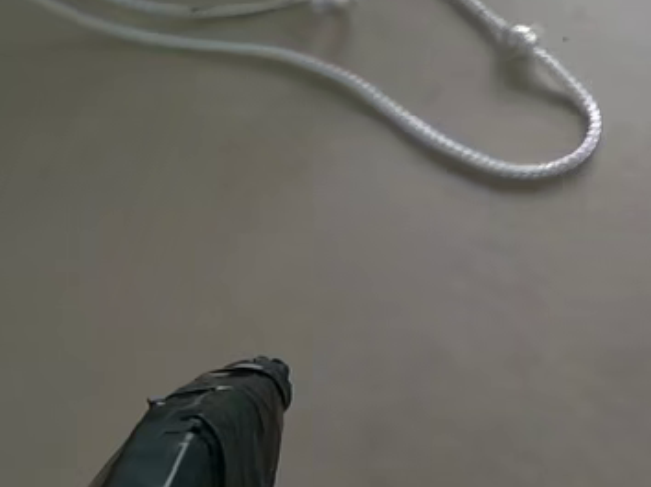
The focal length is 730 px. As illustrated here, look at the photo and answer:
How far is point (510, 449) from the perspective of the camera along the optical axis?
118 millimetres

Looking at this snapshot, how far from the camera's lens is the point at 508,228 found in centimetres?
15.7

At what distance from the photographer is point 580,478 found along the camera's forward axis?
11.2 cm

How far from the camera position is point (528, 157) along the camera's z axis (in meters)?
0.170

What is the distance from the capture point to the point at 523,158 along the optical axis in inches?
6.69

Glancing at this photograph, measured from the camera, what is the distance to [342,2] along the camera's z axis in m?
0.205

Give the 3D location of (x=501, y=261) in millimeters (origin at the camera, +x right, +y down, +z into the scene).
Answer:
(37, 4, 151)

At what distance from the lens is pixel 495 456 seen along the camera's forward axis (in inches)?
4.59

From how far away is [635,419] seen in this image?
0.119m

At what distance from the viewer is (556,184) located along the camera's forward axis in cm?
16.4
